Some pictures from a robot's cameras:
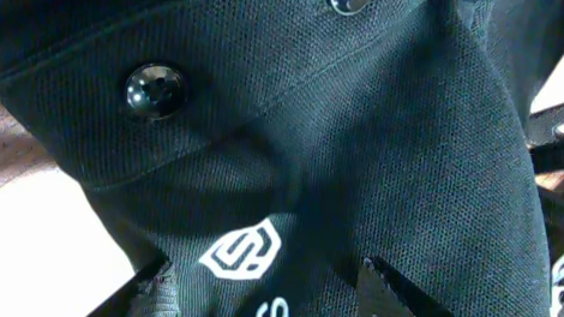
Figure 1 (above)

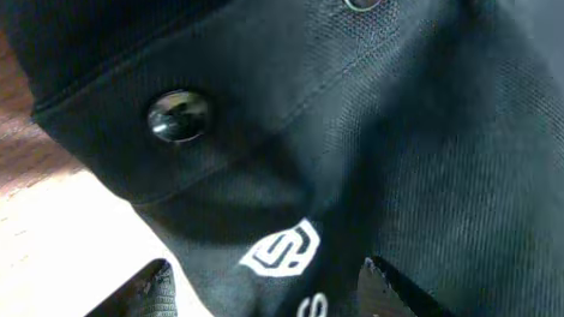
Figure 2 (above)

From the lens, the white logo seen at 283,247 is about 10.2 centimeters away.
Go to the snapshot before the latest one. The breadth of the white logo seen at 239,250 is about 1.9 centimeters.
